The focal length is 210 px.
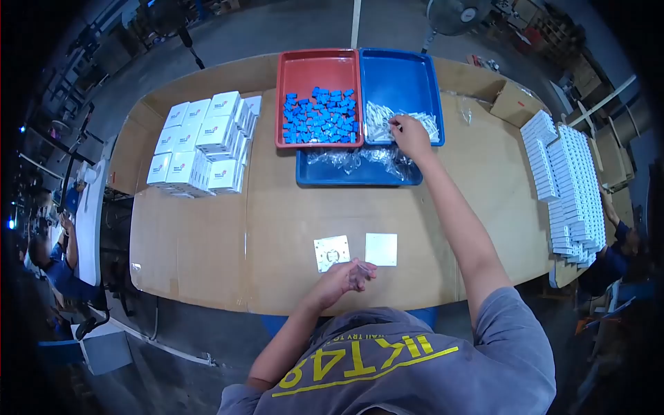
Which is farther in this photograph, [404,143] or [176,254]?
[176,254]

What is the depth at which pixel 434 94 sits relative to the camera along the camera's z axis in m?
0.520

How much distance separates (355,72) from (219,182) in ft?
1.643

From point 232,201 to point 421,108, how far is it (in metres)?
0.639

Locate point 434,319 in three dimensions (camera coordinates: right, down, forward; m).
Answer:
(0.307, 0.336, 0.564)

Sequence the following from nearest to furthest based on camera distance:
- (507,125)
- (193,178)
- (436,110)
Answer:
1. (193,178)
2. (436,110)
3. (507,125)

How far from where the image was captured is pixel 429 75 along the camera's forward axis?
52.2 centimetres

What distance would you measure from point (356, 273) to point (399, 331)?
0.189 meters

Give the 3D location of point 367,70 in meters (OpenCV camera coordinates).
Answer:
(0.089, -0.428, 0.530)

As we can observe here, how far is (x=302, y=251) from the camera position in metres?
0.557

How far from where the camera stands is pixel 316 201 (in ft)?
1.924

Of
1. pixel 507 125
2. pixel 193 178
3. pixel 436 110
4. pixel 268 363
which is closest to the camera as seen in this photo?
pixel 268 363

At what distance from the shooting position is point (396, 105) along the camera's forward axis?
0.555 m

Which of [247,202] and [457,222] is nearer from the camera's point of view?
[457,222]

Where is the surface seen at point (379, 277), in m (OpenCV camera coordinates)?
(0.109, 0.168, 0.538)

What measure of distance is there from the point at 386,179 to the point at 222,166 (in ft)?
1.558

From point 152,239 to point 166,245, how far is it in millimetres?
82

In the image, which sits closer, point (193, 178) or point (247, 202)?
point (193, 178)

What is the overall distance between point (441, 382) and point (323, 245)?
1.440 feet

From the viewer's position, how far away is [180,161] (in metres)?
0.432

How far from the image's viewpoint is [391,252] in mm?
558

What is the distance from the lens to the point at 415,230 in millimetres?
572

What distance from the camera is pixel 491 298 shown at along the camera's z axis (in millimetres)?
253
